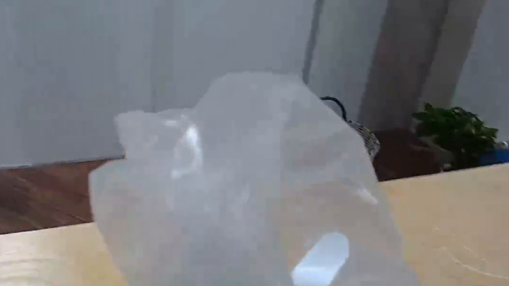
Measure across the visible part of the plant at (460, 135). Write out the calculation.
Real span ≈ 30.5 cm
Endpoints: (425, 106), (483, 154)
Apparent span = √((483 - 425)² + (154 - 106)²) = 75 px
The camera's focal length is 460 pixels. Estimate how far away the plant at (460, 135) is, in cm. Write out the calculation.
Depth = focal length × real span / apparent span = 460 × 30.5 / 75 = 187.1 cm
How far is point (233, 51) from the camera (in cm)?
152.6
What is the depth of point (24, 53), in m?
1.500
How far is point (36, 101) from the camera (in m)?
1.600
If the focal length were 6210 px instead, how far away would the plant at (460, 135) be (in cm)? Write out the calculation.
Depth = focal length × real span / apparent span = 6210 × 30.5 / 75 = 2525.4 cm
